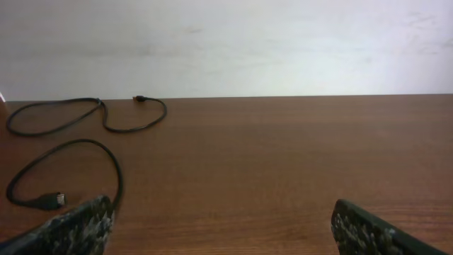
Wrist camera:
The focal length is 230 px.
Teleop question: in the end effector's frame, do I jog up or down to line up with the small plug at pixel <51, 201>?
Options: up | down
down
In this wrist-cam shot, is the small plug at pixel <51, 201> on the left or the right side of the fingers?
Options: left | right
left
